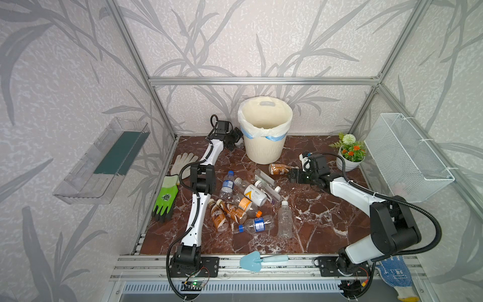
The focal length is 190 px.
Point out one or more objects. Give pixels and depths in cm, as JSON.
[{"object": "brown coffee drink bottle", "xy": [274, 168], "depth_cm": 100.1}, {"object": "white ribbed trash bin", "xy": [265, 127], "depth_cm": 85.7}, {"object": "brown bottle white cap", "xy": [218, 216], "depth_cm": 84.2}, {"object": "translucent white bin liner", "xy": [273, 116], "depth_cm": 106.7}, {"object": "empty clear bottle white cap", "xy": [284, 209], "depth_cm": 89.1}]
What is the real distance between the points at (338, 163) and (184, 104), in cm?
95.8
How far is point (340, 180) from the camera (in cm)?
63.4
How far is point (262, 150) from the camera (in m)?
0.974
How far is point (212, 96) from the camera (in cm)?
106.6
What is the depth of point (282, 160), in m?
1.115
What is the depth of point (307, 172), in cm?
81.2
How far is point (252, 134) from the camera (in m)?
0.877
